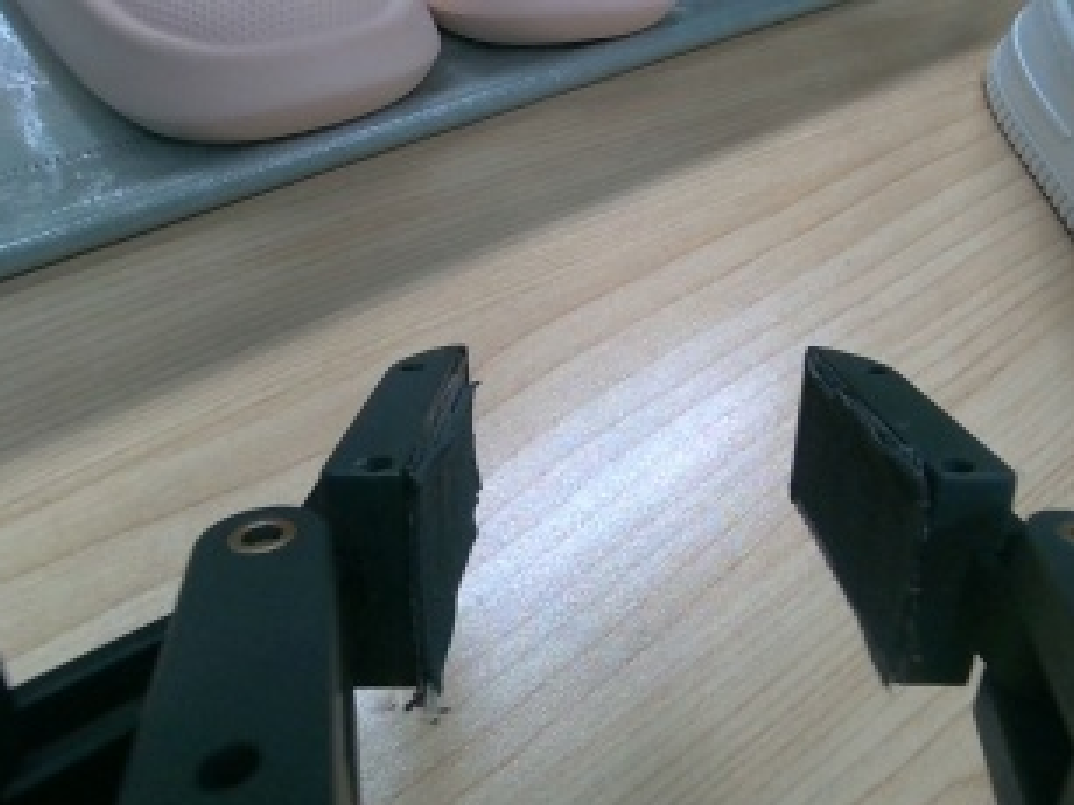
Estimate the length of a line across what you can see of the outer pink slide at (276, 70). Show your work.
Physical size ≈ 8.0 cm
Edges: (75, 70), (425, 70)
Apparent size = 425 - 75 = 350 px
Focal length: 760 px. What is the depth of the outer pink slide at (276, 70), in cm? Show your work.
Distance = focal length * physical size / apparent size = 760 * 8.0 / 350 = 17.4 cm
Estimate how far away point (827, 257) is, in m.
0.211
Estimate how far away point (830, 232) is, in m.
0.216
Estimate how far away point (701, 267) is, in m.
0.200
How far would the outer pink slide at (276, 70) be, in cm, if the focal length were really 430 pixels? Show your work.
Distance = focal length * physical size / apparent size = 430 * 8.0 / 350 = 9.8 cm
